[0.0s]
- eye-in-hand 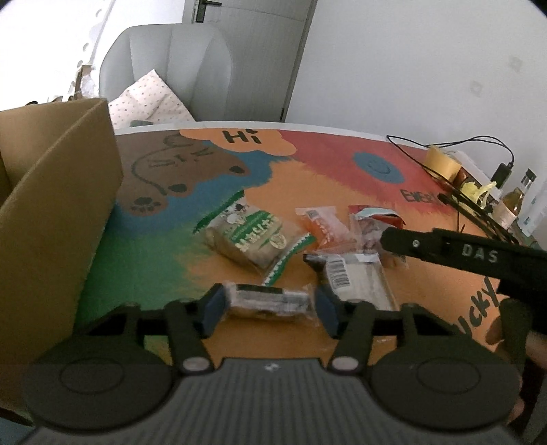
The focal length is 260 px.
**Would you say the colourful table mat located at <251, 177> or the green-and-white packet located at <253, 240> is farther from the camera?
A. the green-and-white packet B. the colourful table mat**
B

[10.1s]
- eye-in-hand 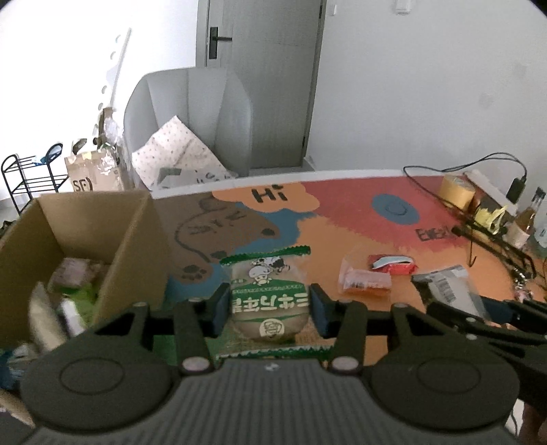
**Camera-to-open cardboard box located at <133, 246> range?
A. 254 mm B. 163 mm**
B

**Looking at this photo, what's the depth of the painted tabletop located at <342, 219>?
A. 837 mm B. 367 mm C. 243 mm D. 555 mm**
B

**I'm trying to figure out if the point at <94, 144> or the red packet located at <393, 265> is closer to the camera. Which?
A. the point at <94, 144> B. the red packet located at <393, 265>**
B

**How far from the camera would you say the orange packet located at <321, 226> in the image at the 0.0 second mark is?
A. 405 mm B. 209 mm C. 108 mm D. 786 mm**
B

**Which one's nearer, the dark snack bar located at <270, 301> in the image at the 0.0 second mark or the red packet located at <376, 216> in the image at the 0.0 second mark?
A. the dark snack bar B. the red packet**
A

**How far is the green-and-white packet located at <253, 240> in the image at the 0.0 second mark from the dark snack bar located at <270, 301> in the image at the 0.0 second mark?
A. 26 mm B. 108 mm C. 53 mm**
C

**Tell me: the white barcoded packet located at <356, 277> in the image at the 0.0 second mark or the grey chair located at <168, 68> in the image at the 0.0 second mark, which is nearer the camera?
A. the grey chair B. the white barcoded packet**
B

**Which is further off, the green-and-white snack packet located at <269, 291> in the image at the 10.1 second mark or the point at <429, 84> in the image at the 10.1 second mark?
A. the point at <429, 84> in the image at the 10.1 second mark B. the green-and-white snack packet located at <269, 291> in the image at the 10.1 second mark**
A

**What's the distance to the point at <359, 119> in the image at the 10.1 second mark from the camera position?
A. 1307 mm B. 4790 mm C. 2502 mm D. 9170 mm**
A

